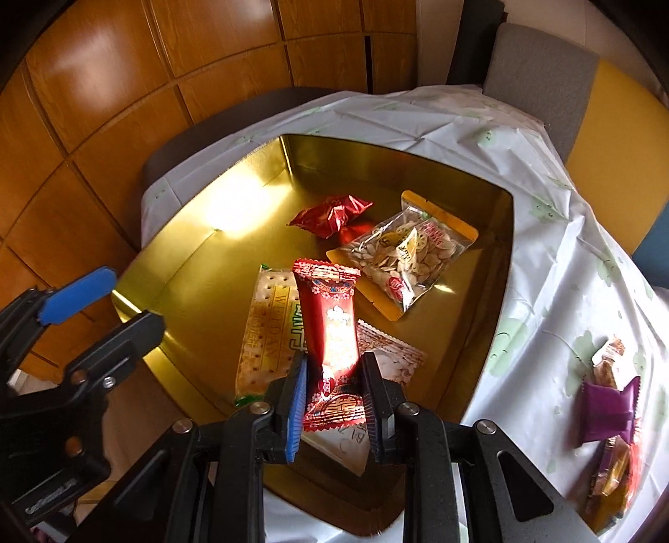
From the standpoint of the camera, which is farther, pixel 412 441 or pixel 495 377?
pixel 495 377

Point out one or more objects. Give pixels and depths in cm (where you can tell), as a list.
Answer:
- small red packet (332, 213): 21.4 cm
- cracker pack (267, 330): 14.7 cm
- gold tin tray (188, 267): 24.1 cm
- white packet (389, 355): 15.0 cm
- purple packet (608, 407)
- long red snack packet (330, 330): 11.4 cm

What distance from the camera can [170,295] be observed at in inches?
8.84

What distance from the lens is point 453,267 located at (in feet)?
0.667

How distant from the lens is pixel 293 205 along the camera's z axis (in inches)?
10.57

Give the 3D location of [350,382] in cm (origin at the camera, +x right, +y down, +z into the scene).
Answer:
(0.8, 4.1, 11.0)

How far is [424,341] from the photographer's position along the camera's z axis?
17.5 cm

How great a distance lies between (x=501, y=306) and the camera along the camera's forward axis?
0.124 metres

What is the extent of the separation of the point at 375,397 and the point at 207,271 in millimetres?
212

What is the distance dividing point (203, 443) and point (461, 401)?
0.385 ft

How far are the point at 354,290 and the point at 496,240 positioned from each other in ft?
0.481

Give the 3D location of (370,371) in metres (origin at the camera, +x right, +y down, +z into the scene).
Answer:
(0.016, 0.034, 0.103)

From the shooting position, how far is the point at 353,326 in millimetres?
120

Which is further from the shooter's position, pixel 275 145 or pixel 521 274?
pixel 275 145

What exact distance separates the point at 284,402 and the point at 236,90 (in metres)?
0.906

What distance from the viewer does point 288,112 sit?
457 mm

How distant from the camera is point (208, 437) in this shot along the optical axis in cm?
6.6

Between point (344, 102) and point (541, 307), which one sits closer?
point (541, 307)
